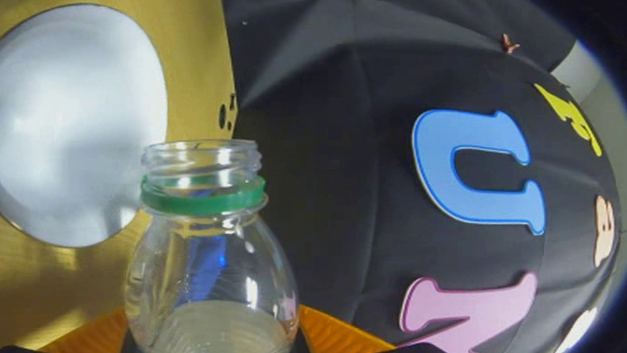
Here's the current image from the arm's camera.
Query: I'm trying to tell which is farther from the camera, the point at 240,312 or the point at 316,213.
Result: The point at 316,213.
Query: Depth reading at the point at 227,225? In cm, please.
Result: 8.3 cm.
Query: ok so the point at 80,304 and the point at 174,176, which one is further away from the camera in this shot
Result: The point at 80,304.
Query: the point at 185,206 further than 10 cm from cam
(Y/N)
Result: N.
